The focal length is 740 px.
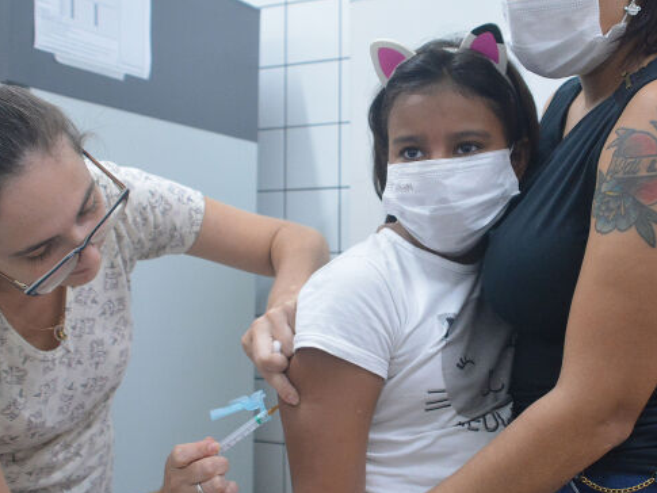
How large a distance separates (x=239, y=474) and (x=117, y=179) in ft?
3.73

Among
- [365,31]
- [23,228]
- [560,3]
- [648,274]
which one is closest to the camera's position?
[648,274]

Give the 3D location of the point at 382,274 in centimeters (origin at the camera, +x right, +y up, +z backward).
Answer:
(6, -3, -85)

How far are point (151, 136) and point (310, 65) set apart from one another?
0.60 m

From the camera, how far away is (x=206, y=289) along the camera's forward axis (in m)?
1.81

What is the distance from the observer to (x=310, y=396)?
806mm

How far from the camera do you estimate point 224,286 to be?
187cm

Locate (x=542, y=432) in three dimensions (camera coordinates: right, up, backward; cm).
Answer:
(20, -18, -69)

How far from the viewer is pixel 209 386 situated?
1.82 m

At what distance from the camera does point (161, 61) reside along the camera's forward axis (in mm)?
1700

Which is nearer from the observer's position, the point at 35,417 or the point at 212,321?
the point at 35,417

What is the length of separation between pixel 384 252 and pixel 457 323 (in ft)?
0.41

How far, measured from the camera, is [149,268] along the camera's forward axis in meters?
1.64

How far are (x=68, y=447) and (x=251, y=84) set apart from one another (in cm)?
112

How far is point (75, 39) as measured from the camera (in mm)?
1483

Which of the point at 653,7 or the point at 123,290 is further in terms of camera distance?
the point at 123,290

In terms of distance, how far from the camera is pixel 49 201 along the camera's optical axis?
36.4 inches

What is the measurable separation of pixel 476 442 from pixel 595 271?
0.27m

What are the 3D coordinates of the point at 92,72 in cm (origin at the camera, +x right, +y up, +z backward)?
(-47, 35, -152)

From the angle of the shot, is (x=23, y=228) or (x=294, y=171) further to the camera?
(x=294, y=171)

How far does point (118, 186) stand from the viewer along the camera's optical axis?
1096mm

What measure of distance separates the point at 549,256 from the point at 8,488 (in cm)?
82

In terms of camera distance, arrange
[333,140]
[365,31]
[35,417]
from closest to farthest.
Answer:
[35,417]
[365,31]
[333,140]
